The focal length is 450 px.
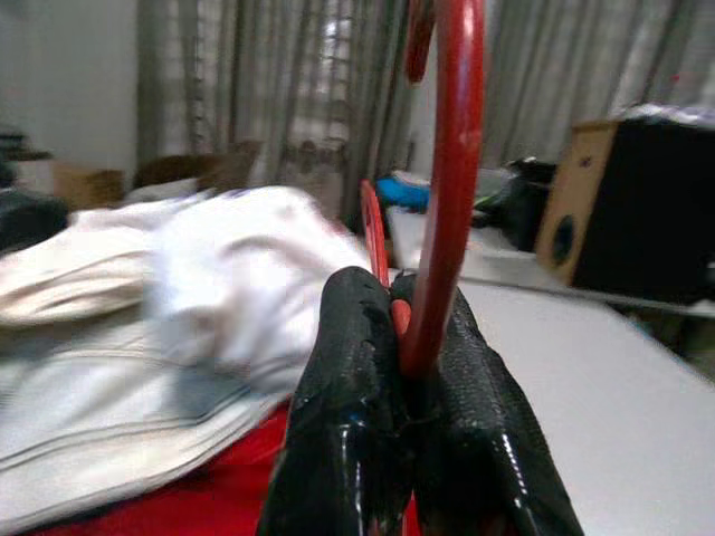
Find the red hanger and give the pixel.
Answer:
(454, 168)

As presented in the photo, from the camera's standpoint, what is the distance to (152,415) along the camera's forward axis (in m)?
0.246

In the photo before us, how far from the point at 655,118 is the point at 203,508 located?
96.5cm

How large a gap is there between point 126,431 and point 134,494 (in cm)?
3.2

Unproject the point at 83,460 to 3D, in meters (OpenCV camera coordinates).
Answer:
(-0.136, 0.100, 0.227)

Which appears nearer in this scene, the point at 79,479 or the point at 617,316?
the point at 79,479

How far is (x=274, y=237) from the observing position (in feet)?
0.826

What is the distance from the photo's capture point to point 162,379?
0.261 meters

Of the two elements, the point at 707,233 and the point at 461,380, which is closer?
the point at 461,380

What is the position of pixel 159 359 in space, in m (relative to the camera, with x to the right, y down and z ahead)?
(-0.116, 0.058, 0.268)

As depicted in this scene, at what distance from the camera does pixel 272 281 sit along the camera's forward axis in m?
0.236

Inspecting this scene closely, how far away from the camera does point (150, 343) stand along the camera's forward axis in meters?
0.276

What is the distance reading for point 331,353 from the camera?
6.4 cm

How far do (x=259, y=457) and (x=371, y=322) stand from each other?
0.683 feet

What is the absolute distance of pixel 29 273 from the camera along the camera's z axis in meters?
0.316

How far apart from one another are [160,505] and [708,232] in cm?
104.6

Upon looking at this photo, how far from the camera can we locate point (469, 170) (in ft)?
0.173

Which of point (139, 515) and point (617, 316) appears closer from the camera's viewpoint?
point (139, 515)
